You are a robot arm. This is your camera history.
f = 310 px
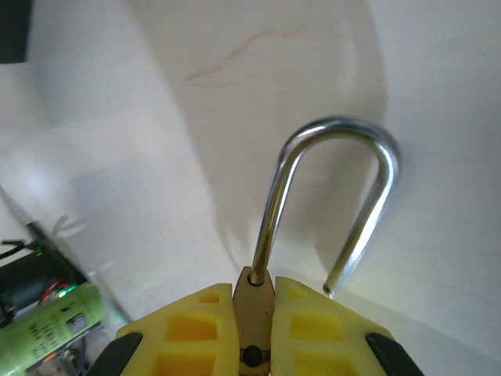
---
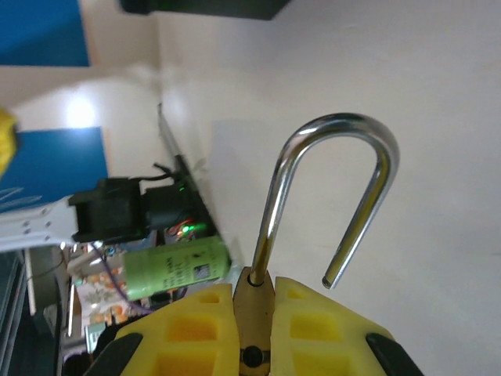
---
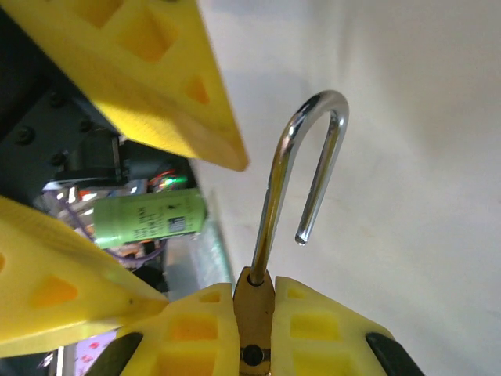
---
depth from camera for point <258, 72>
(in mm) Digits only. 162
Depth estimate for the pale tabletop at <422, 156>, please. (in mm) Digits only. 77
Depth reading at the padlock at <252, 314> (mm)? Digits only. 80
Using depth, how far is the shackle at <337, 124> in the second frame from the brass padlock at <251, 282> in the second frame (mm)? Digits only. 51
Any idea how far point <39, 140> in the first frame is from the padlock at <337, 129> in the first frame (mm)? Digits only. 278
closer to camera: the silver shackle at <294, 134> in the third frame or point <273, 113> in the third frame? silver shackle at <294, 134> in the third frame
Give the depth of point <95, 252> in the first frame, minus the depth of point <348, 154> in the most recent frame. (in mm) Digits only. 166
